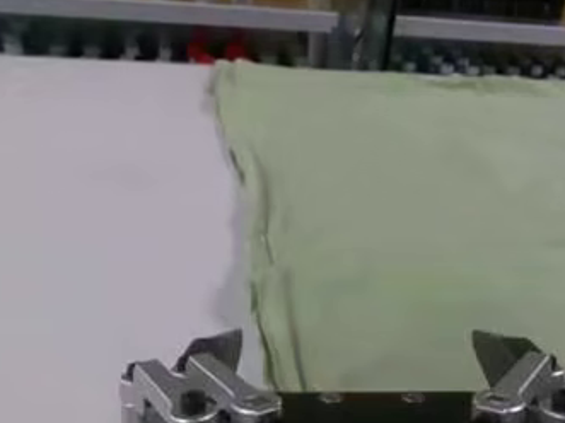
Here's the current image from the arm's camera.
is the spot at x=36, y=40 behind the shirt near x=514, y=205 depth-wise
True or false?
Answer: True.
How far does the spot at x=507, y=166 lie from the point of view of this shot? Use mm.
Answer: 462mm.
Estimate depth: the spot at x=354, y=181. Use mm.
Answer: 418mm.
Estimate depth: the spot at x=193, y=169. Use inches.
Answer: 16.4in.
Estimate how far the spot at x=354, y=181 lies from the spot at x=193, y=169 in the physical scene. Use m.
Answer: 0.118m.
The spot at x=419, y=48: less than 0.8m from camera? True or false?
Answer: False.
